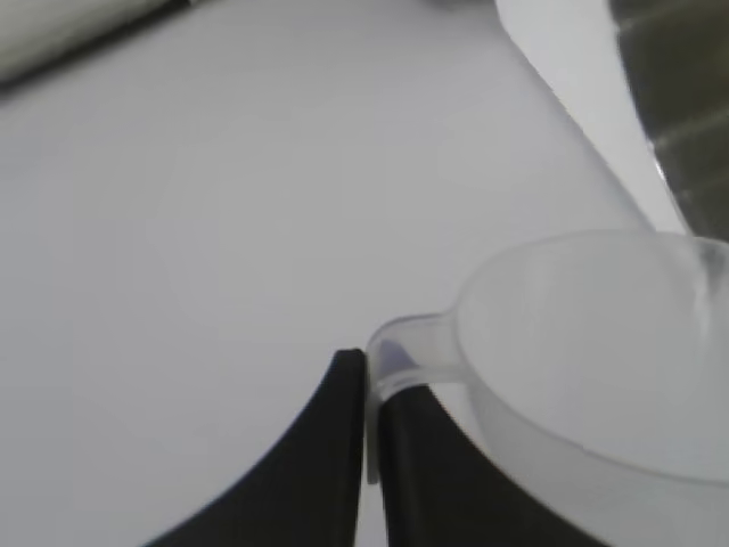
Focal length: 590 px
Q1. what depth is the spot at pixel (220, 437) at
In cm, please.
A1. About 44.2 cm from the camera.

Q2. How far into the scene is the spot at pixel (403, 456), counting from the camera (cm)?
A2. About 8.3 cm.

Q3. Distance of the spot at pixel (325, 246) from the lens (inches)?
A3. It's 21.6 in away.

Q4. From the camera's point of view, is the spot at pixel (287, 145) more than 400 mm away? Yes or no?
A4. Yes.

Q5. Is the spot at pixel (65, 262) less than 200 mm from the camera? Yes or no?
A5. No.

